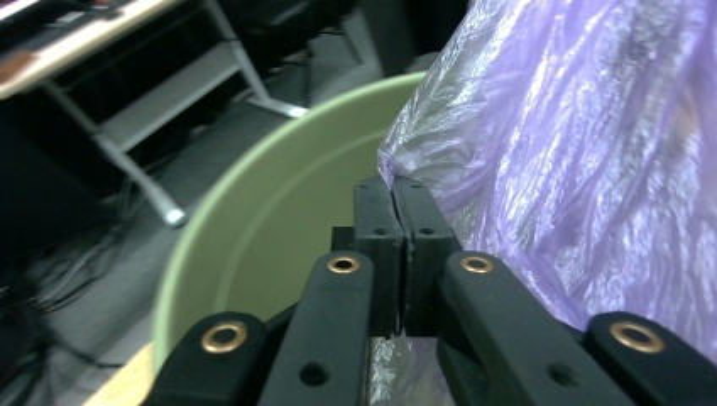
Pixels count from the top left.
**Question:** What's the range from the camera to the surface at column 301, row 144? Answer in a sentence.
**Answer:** The z-distance from the camera to the surface at column 301, row 144 is 0.224 meters.

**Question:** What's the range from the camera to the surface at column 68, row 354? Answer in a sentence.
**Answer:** The z-distance from the camera to the surface at column 68, row 354 is 1.269 meters.

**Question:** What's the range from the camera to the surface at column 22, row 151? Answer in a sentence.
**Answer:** The z-distance from the camera to the surface at column 22, row 151 is 1.204 meters.

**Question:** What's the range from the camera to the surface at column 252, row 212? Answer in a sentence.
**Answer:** The z-distance from the camera to the surface at column 252, row 212 is 0.213 meters.

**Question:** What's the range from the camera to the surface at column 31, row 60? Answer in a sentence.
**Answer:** The z-distance from the camera to the surface at column 31, row 60 is 1.130 meters.

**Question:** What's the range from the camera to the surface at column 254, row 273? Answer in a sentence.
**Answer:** The z-distance from the camera to the surface at column 254, row 273 is 0.211 meters.

